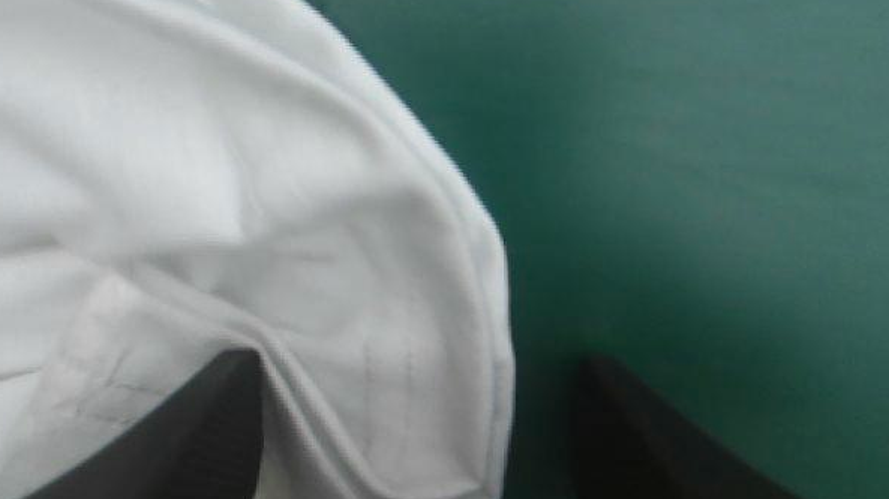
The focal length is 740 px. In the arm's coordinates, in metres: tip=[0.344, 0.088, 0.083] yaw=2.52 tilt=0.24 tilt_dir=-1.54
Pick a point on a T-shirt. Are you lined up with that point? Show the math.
T-shirt: pixel (411, 454)
Going straight down, the gripper lands at: (417, 404)
Error right in the image ~ -0.001 m
Error up in the image ~ -0.007 m
Image right, in the arm's axes = (cos(yaw), sin(yaw)) = (cos(2.52), sin(2.52)) = (-0.813, 0.582)
Image up, in the arm's axes = (-sin(yaw), cos(yaw)) = (-0.582, -0.813)
Move = error right * image right + error up * image up = -0.001 * (-0.813, 0.582) + (-0.007) * (-0.582, -0.813) = (0.005, 0.005) m
Target = tip + move = (0.344, 0.088) + (0.005, 0.005) = (0.349, 0.093) m
Distance to move = sqrt(0.005**2 + 0.005**2) = 0.007 m
Lined up (within 0.02 m)? 0.007 < 0.02, so yes
